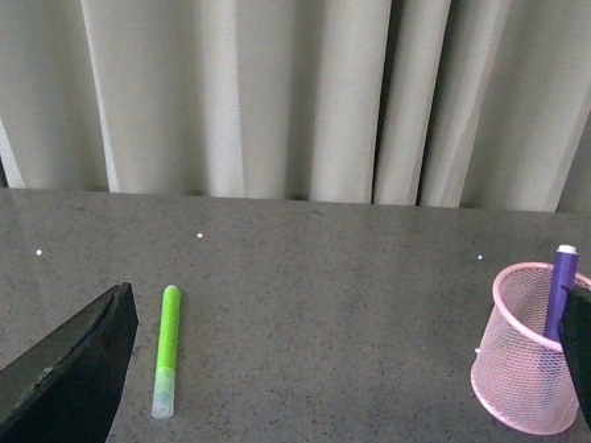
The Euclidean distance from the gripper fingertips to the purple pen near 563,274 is 0.349 m.
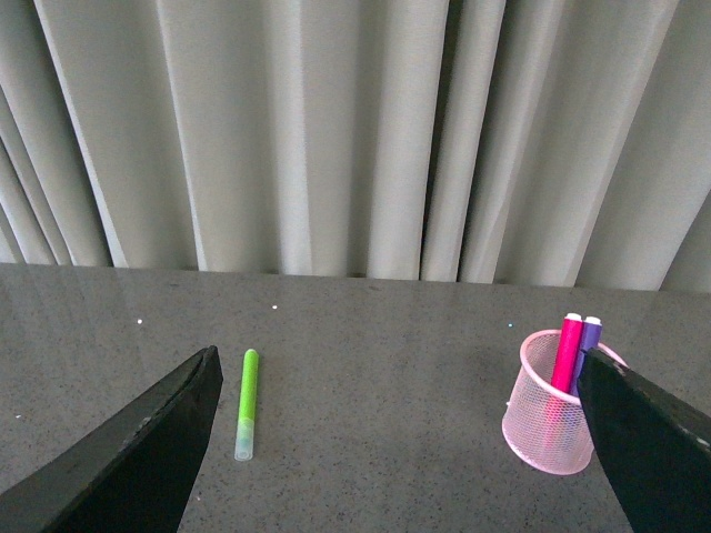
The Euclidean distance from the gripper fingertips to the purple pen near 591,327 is 0.318 m.
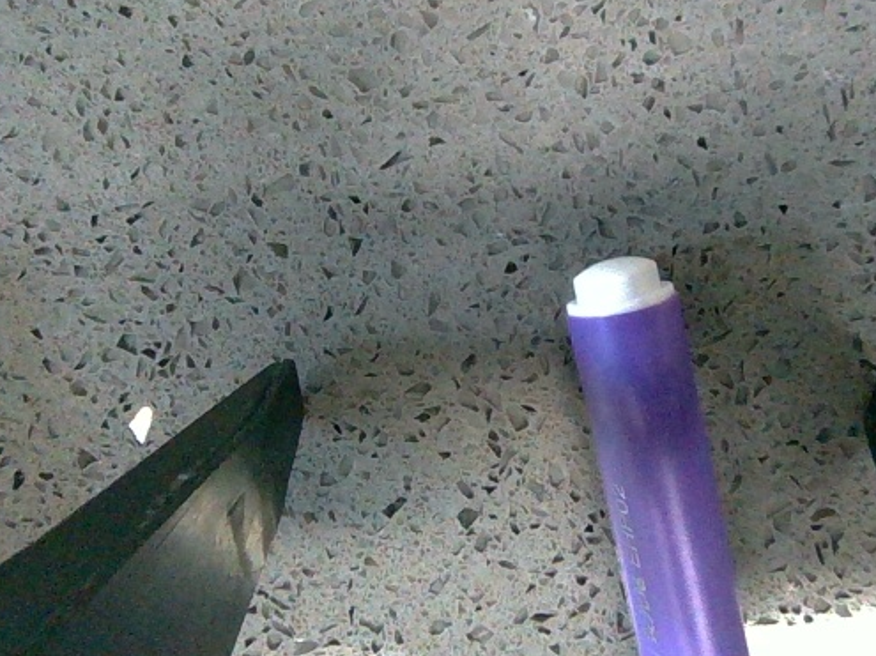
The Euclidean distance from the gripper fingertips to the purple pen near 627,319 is 0.017 m.
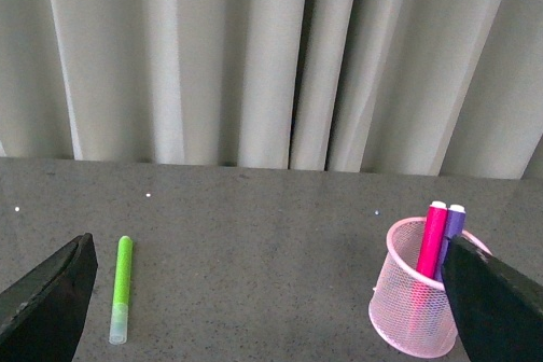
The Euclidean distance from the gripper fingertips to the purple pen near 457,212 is 0.323 m.
